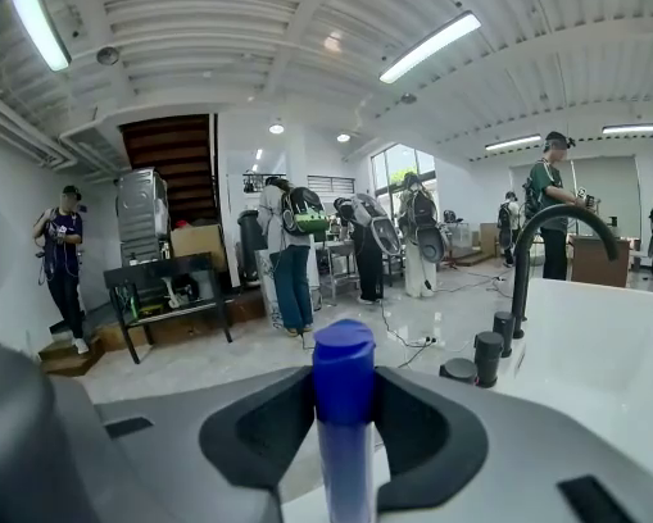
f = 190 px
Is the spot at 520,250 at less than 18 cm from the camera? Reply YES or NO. NO
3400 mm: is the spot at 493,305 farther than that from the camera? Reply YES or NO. NO
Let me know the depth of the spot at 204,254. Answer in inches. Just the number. 63.0
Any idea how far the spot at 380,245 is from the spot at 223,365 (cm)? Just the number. 179.3
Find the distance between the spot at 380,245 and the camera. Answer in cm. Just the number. 194.8
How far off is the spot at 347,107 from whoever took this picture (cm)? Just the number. 261.7
